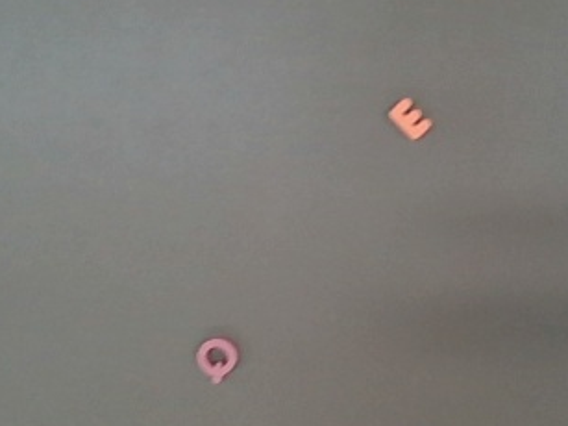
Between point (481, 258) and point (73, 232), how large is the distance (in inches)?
13.54

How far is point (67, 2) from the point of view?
1.978 ft

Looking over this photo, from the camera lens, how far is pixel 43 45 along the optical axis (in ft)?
1.996

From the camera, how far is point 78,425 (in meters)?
0.641

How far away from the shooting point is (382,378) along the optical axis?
61.3 cm

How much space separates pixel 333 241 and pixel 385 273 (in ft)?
0.169

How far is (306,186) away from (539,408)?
28.0cm

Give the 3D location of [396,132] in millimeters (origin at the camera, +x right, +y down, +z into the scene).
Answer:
(94, -67, 589)

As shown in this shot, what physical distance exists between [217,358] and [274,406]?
6.5 cm

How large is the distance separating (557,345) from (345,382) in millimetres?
187

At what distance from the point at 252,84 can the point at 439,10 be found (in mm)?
165

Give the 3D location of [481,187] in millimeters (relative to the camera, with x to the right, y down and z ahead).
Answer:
(167, -21, 588)

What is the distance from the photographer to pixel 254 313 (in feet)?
2.024

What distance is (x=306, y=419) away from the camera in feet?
2.043

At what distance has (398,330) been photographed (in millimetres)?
607

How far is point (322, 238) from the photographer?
1.984 ft

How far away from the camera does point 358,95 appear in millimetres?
589

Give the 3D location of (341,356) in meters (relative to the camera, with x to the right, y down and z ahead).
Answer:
(0.050, 0.123, 0.614)
